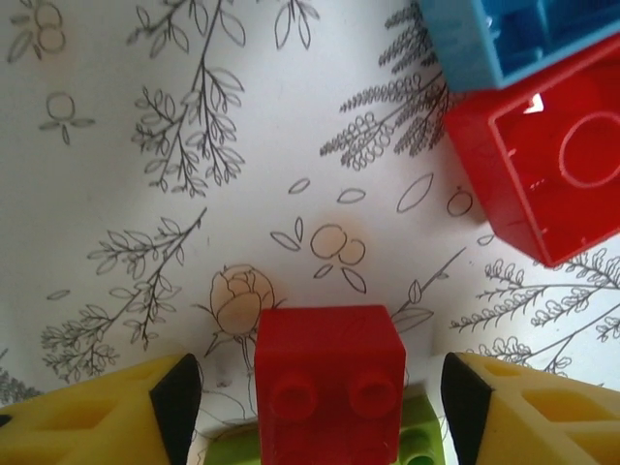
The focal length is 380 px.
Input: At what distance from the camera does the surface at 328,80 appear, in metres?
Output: 0.079
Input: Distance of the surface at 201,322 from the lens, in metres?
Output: 0.094
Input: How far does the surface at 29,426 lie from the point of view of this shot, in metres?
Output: 0.061
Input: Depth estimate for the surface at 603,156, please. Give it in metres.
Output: 0.067
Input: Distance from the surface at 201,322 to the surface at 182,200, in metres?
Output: 0.031
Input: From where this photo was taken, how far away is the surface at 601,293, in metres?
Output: 0.098
